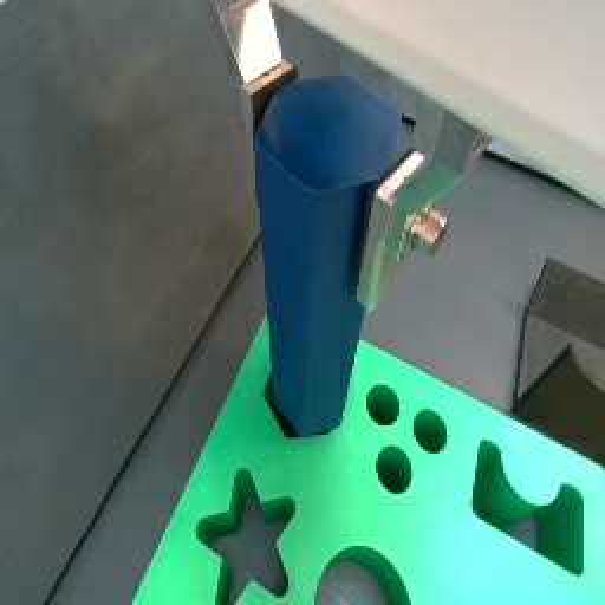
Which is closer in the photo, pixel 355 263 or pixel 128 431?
pixel 355 263

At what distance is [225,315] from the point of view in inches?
13.00

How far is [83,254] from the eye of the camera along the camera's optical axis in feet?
0.82

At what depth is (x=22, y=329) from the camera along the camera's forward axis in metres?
0.23

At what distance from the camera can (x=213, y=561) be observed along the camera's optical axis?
0.20 metres

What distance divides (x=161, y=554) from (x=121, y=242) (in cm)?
16.3

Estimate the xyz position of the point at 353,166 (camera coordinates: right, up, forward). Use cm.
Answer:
(1.9, 3.4, 12.0)

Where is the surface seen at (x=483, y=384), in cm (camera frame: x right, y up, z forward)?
(15.7, -4.9, 30.7)

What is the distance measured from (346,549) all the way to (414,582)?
3.8cm

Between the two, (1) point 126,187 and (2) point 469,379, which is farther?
(2) point 469,379

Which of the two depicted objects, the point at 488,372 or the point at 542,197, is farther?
the point at 542,197

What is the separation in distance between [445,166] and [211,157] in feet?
0.88

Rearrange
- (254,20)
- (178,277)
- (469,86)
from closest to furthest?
(469,86)
(254,20)
(178,277)

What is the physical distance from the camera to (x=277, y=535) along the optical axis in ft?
0.81

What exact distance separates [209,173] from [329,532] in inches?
9.39

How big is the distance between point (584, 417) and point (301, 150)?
0.26 metres

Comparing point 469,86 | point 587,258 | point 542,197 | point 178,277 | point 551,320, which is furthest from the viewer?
point 542,197

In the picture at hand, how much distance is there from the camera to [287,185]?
0.12 metres

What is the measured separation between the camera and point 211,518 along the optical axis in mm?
215

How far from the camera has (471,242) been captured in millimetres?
374

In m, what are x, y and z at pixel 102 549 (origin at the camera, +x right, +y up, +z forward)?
(-0.130, -0.124, 0.247)

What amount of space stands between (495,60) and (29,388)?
26.6 centimetres

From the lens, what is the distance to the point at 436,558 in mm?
204
